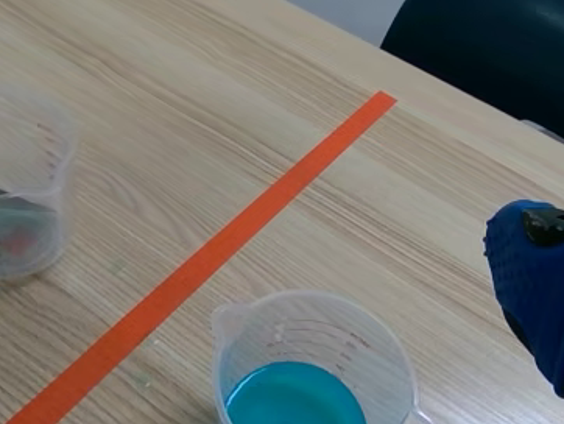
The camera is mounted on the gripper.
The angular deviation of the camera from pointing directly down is 42 deg.
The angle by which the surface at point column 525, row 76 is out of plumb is 17 deg.
